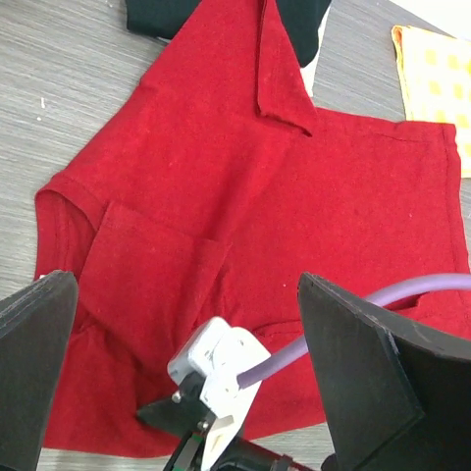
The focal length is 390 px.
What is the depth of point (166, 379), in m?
0.35
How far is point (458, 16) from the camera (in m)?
0.65
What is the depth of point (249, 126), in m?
0.44
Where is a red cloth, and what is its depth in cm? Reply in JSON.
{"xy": [221, 186], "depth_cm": 41.8}
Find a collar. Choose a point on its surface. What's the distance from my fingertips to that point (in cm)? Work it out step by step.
Where the fingertips would meet: at (186, 285), depth ≈ 14.9 cm
Collar: at (285, 100), depth ≈ 44.9 cm
Forward = object depth - fingertip depth = 44.9 - 14.9 = 30.0 cm
Right of the fingertips ≈ 10.8 cm
Down from the fingertips ≈ -17.9 cm
Distance = sqrt(forward^2 + right^2 + down^2) = sqrt(30.0^2 + 10.8^2 + (-17.9)^2) = 36.6 cm
